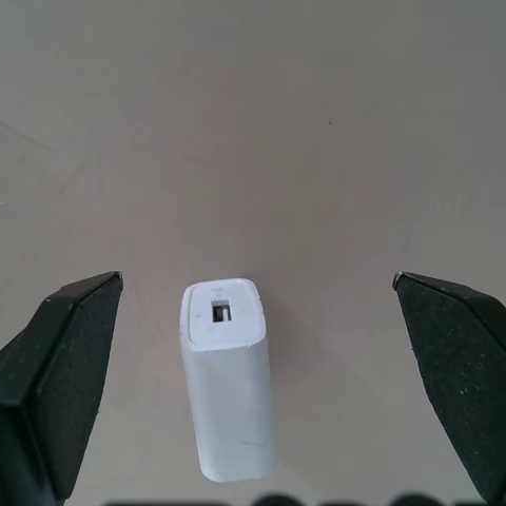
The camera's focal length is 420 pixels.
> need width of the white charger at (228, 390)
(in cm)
The white charger at (228, 390): about 2.1 centimetres.
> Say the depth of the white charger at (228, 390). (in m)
I'd say 0.107 metres.
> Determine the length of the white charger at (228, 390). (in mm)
I'd guess 57 millimetres.
